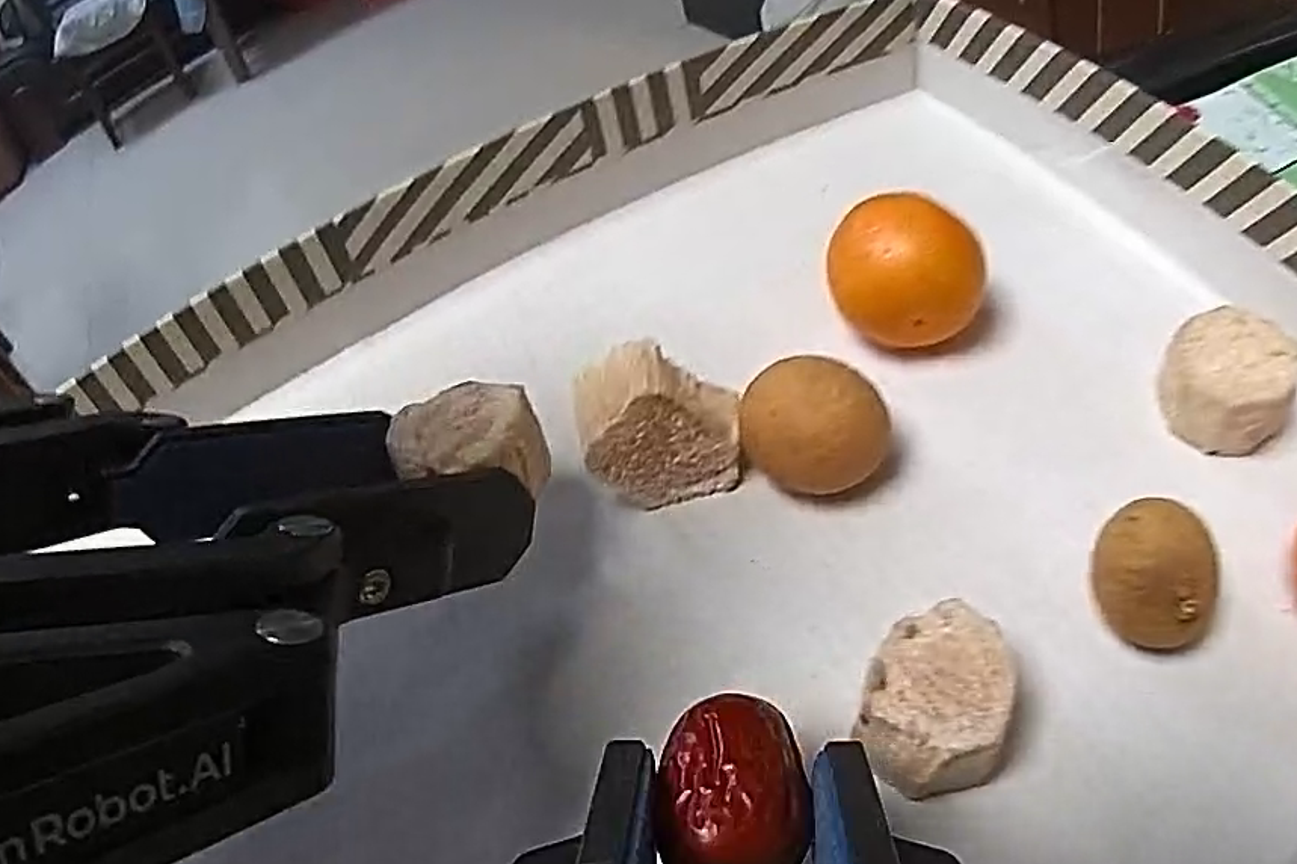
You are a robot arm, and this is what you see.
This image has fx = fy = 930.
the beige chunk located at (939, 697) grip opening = 2.4 cm
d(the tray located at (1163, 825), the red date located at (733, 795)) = 7.5 cm
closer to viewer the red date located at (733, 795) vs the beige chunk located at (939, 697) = The red date
